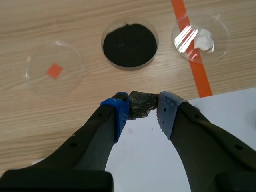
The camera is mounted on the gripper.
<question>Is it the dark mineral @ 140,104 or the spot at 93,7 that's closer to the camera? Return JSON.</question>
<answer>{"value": "dark mineral @ 140,104"}</answer>
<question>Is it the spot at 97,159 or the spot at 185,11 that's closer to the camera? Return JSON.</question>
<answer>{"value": "spot at 97,159"}</answer>
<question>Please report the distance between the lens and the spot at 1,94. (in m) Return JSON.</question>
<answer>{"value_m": 0.239}</answer>
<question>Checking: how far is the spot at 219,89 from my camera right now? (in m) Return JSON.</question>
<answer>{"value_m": 0.233}</answer>
